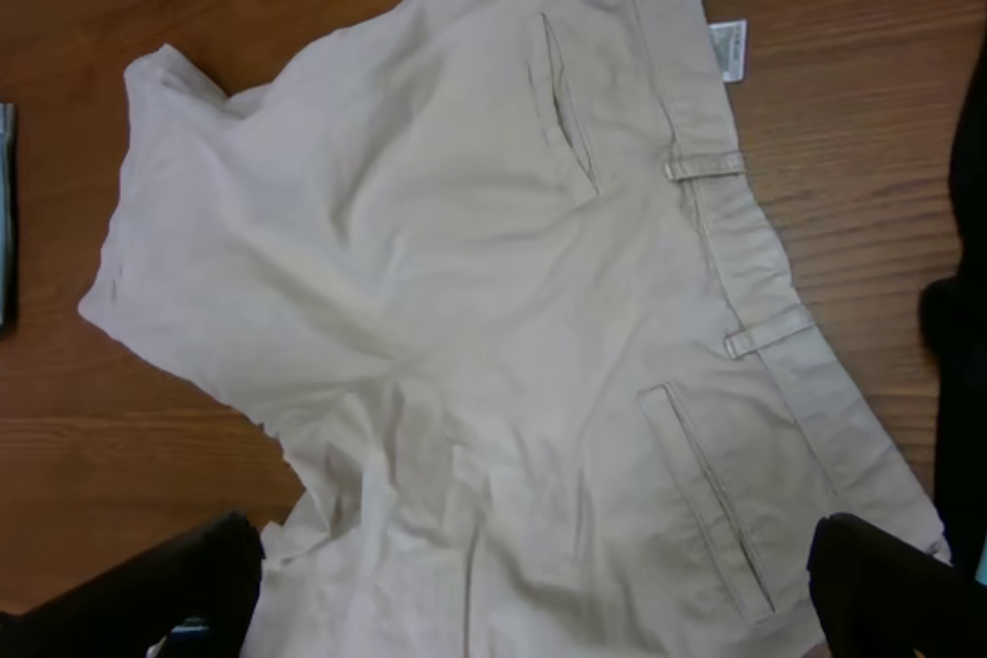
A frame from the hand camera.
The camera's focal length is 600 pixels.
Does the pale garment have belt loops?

Yes, it does.

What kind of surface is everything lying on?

Everything is lying on a brown surface with a wood grain.

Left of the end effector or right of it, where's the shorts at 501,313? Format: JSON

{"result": "left"}

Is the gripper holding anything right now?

It doesn't appear to be gripping anything; its black fingers are spread wide apart at the bottom of the view.

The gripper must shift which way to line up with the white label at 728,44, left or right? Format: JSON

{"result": "right"}

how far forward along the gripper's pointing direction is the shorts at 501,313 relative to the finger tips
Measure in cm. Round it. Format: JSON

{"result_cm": 30}

